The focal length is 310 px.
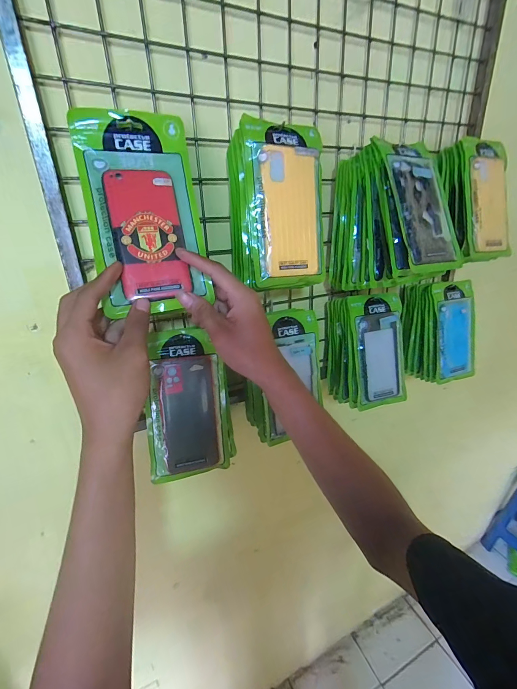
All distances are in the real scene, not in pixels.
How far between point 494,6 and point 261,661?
6.459 ft

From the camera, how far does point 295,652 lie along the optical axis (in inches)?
47.55

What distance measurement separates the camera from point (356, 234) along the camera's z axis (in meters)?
0.510

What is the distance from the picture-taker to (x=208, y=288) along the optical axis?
344mm

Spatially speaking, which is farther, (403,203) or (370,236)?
(370,236)

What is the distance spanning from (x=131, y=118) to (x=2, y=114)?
0.558 feet

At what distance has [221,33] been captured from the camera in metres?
0.407

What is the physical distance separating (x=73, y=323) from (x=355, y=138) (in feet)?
1.831

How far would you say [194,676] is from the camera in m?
1.041

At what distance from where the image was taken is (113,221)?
31.8cm

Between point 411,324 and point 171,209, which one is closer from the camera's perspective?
point 171,209

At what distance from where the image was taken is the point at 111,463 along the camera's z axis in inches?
10.30

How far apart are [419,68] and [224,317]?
2.093 feet

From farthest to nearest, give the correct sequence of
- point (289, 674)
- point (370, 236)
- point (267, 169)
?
point (289, 674)
point (370, 236)
point (267, 169)

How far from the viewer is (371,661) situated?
1247 millimetres

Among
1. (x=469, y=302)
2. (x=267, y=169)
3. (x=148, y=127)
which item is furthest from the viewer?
(x=469, y=302)

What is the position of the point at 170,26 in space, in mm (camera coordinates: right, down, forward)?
(-110, -402, 381)

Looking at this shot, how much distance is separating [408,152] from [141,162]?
38.8 cm

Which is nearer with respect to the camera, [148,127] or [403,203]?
[148,127]

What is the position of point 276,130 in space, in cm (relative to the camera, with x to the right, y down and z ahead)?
(2.3, -27.8, 39.3)

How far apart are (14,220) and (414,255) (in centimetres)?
53.9

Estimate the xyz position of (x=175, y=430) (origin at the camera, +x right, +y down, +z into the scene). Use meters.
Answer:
(-0.118, 0.121, 0.439)

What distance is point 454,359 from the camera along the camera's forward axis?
26.77 inches
